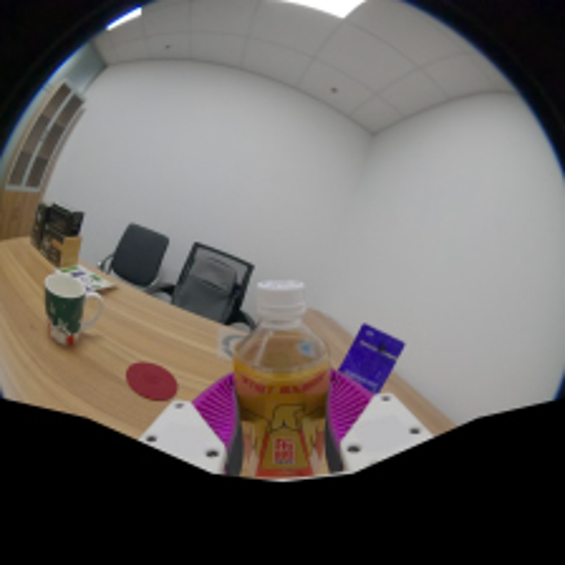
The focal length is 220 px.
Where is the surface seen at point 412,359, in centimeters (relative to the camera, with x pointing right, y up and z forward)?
(58.2, -35.4, 82.8)

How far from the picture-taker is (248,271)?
138.6 centimetres

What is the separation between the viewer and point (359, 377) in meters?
0.446

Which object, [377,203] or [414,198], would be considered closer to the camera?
[414,198]

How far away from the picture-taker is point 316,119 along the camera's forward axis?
1650 millimetres

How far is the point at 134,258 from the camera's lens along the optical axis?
1271 millimetres

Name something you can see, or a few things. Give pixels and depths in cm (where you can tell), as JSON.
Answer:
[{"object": "red round coaster", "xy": [152, 379], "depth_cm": 28.4}, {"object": "paper cup", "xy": [66, 306]}, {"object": "wooden table", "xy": [76, 349]}, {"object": "clear plastic bottle", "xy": [283, 379]}]

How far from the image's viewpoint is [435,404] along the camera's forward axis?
61.0cm

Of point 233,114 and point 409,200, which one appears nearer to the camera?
point 409,200

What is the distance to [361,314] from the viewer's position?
1285 mm

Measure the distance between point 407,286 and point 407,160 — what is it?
3.266 ft

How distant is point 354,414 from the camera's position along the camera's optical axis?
0.081m

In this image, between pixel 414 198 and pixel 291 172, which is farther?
pixel 291 172

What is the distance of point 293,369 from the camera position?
9.4cm

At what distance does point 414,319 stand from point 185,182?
1.786 m

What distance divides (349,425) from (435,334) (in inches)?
37.34

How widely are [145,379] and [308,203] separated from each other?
5.812 feet

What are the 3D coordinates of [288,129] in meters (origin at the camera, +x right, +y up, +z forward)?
(0.043, 1.337, 1.611)
